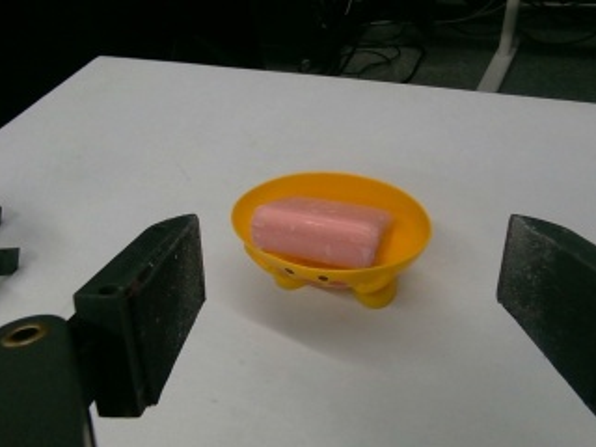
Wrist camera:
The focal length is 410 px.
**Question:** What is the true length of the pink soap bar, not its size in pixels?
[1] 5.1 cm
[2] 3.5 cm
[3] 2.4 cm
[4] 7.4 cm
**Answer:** [4] 7.4 cm

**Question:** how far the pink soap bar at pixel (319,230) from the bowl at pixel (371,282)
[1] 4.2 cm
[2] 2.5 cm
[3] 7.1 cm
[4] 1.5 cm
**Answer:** [1] 4.2 cm

